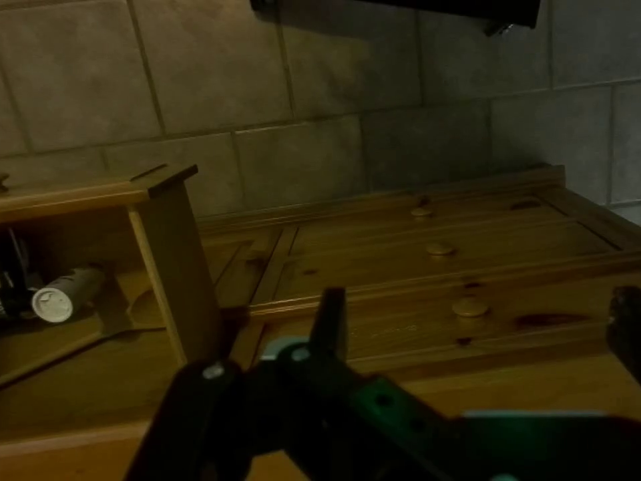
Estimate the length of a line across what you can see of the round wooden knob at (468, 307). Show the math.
Physical span ≈ 4.5 cm
Edges: (452, 307), (489, 307)
Apparent span = 489 − 452 = 37 px
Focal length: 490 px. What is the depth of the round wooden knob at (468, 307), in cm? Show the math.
Depth = focal length × physical span ÷ apparent span = 490 × 4.5 ÷ 37 = 59.6 cm
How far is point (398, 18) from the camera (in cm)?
110.9
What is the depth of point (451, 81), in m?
1.162
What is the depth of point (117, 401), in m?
0.561
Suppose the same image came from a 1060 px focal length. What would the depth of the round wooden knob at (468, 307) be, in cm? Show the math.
Depth = focal length × physical span ÷ apparent span = 1060 × 4.5 ÷ 37 = 128.9 cm
